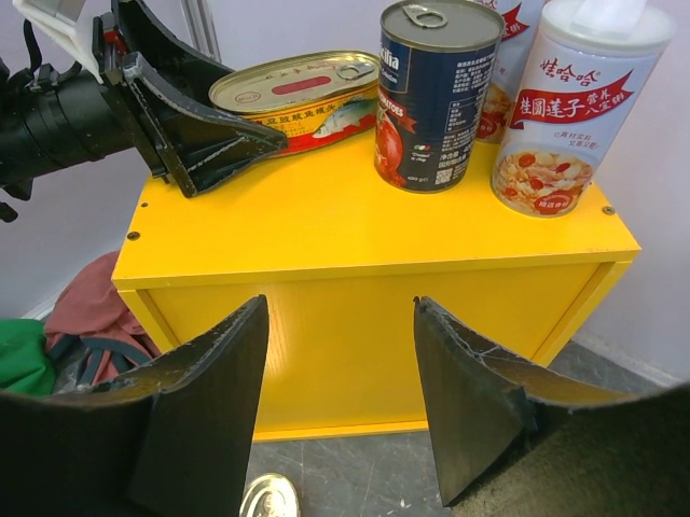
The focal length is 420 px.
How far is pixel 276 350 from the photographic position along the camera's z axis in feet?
1.171

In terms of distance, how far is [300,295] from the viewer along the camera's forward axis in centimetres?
29.4

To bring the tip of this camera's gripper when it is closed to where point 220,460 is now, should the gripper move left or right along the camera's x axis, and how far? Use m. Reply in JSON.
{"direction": "left", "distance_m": 0.025}

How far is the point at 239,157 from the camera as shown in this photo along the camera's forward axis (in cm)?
31.0

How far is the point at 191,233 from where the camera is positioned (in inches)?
11.29

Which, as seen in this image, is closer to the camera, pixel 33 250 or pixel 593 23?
pixel 593 23

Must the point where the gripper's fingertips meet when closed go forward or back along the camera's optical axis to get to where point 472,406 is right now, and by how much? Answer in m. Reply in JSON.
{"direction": "back", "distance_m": 0.069}

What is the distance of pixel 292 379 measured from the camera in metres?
0.406

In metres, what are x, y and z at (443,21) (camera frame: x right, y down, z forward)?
(0.059, -0.144, 0.251)

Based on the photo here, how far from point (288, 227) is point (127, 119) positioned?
12.1 centimetres

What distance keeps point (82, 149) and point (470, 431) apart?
303 mm

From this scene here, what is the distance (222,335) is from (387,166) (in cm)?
22.9

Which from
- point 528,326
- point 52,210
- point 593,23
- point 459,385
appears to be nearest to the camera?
point 459,385

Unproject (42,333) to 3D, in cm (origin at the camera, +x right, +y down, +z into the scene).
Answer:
(-43.3, 10.5, 59.6)

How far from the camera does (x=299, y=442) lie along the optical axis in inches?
20.93

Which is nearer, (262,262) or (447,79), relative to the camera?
(447,79)

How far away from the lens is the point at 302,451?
0.524m

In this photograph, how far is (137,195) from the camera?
78.3 cm

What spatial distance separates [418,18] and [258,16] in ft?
1.590

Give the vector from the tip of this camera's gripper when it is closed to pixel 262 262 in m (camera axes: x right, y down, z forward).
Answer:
(-0.051, -0.015, 0.121)

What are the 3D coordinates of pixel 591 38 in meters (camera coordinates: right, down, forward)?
(0.122, -0.110, 0.207)

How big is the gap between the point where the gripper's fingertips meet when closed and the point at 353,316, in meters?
0.173

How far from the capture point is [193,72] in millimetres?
330

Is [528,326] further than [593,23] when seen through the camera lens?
Yes

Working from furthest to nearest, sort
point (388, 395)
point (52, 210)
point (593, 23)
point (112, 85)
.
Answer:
point (52, 210) > point (388, 395) > point (112, 85) > point (593, 23)

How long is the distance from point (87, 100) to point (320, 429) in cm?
43.1

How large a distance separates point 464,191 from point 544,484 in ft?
0.899
